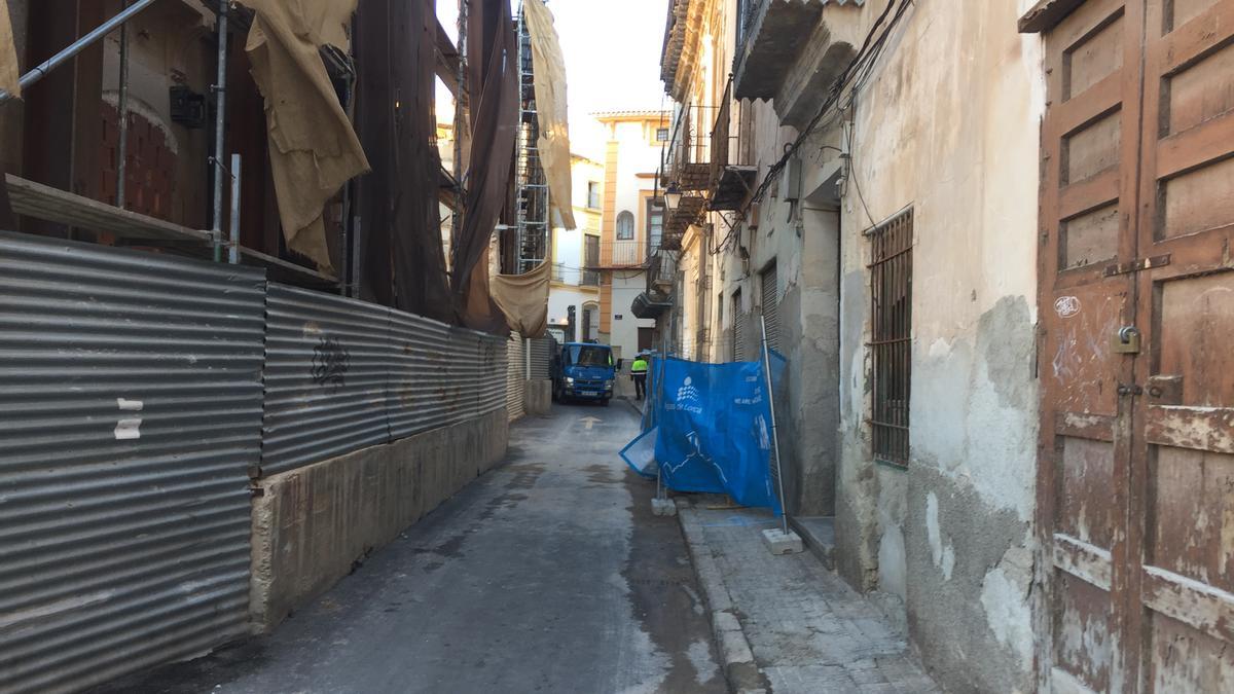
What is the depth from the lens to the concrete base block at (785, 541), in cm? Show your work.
Edges: (765, 541), (803, 541)
True size parallel to the image plane ~ 34.6 cm
Apparent size = 803 - 765 = 38 px
Focal length ~ 790 px
Depth = focal length * true size / apparent size = 790 * 34.6 / 38 = 719.3 cm
